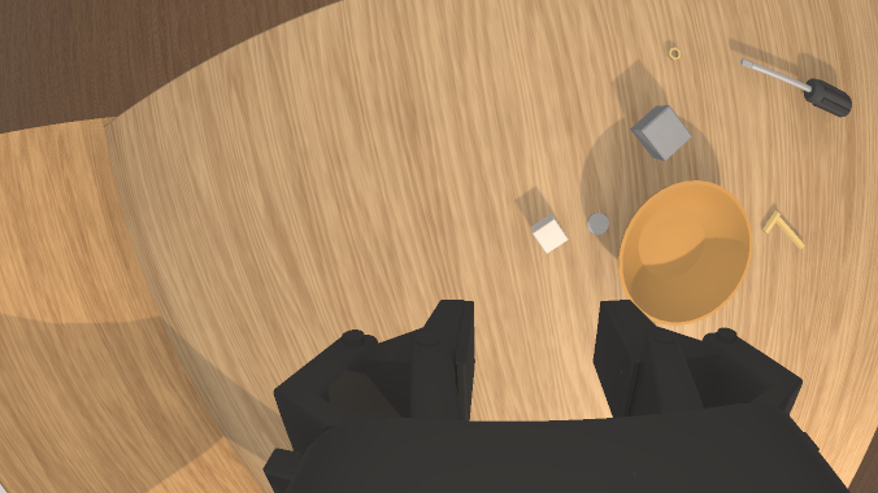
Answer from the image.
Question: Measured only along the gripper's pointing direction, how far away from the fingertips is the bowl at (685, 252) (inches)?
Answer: 8.7 in.

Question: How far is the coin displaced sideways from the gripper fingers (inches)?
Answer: 2.8 in right.

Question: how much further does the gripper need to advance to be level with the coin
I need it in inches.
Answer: 8.8 in.

